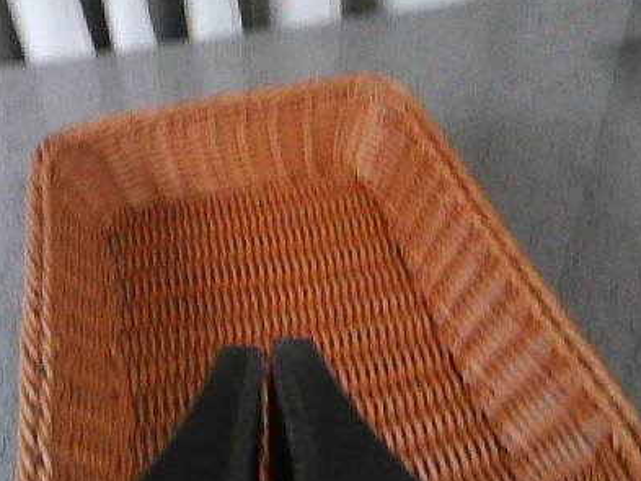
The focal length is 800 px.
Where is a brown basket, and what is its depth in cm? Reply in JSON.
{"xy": [305, 209], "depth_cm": 50.5}
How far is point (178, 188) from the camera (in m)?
0.522
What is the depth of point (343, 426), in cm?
8.6
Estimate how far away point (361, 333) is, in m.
0.427
